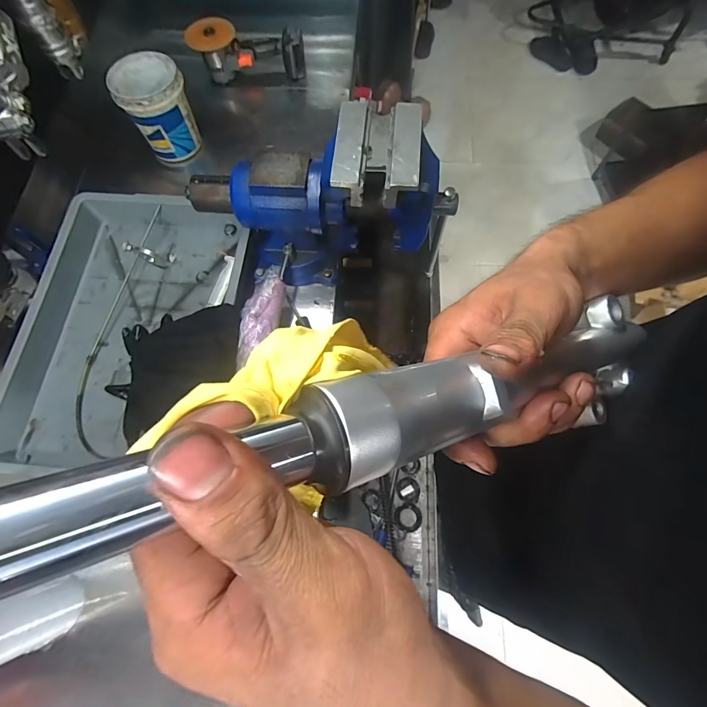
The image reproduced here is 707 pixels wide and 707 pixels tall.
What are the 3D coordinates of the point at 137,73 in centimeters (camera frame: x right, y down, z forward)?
(-40.9, -52.9, 71.3)

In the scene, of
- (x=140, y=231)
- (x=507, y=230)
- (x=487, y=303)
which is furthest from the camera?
(x=507, y=230)

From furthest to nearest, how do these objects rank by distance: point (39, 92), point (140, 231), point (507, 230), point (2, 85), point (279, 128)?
point (507, 230)
point (39, 92)
point (279, 128)
point (140, 231)
point (2, 85)

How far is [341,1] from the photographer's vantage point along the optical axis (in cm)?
98.2

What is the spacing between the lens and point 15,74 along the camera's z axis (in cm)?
54.8

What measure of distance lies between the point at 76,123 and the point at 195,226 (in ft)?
2.078

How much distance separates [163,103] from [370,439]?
31.25 inches

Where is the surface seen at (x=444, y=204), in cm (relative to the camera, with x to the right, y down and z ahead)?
(13.4, -21.9, 55.4)

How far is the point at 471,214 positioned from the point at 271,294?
177.4 centimetres

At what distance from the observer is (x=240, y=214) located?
572 millimetres

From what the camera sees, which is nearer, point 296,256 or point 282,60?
point 296,256

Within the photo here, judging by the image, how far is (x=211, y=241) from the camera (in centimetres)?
71.0

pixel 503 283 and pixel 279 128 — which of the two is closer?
pixel 503 283

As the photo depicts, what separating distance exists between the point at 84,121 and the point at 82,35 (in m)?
0.433

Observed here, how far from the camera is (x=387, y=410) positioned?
0.481ft

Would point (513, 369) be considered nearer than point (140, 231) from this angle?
Yes

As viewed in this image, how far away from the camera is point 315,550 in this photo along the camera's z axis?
0.104 m

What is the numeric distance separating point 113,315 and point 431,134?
6.889 ft

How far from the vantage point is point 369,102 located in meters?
1.437

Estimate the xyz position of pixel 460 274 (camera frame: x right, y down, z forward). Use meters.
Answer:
(0.474, -0.348, 1.665)

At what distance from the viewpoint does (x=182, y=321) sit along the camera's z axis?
58.7 cm

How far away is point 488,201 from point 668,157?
81.0 cm

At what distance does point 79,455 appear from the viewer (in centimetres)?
56.9
